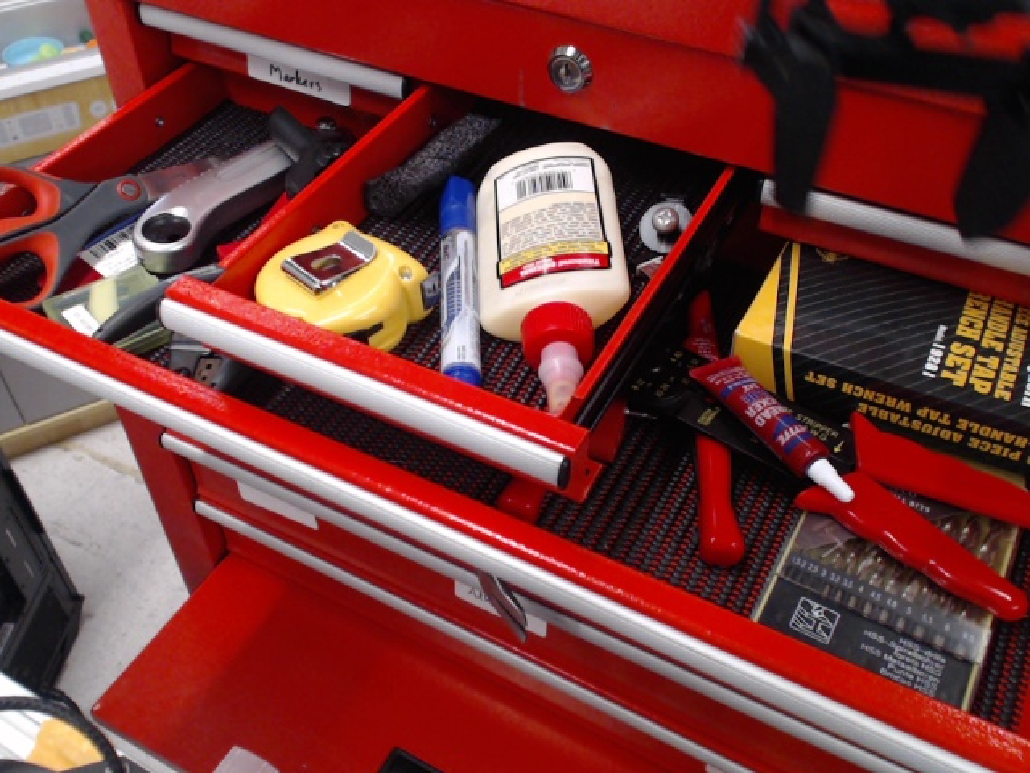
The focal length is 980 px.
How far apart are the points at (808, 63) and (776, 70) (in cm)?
1.4
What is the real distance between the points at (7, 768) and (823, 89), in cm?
27.6
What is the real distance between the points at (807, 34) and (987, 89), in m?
0.049
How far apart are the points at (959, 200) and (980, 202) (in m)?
0.021
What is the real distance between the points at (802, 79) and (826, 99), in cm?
0.8
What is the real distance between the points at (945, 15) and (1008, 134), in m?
0.044
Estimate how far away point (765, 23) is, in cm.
25.5
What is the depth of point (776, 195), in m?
0.279
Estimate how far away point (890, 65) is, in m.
0.253
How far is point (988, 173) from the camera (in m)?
0.269
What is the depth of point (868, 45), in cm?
25.7
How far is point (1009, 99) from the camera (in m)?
0.253
